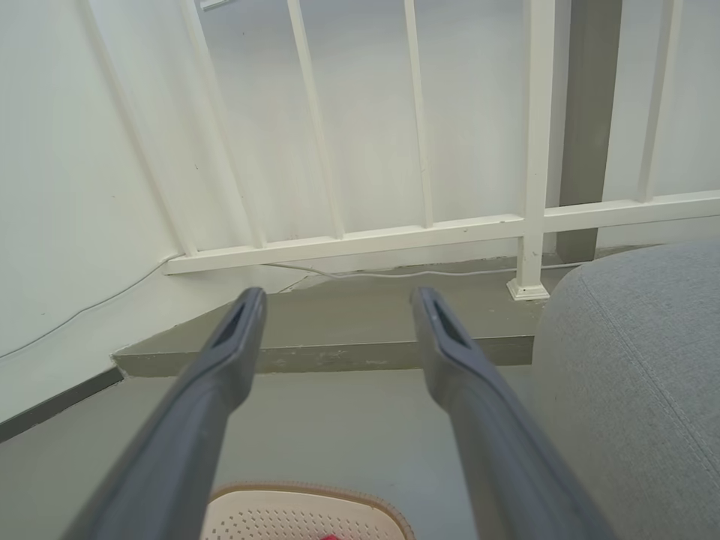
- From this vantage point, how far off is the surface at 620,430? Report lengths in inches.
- 11.9 in
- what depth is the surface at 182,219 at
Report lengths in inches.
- 33.2 in
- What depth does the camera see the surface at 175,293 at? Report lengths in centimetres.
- 92.1 cm
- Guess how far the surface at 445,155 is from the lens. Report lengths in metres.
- 0.946 m
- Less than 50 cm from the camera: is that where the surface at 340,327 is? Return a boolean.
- false
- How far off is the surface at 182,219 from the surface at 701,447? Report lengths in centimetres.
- 91.3 cm
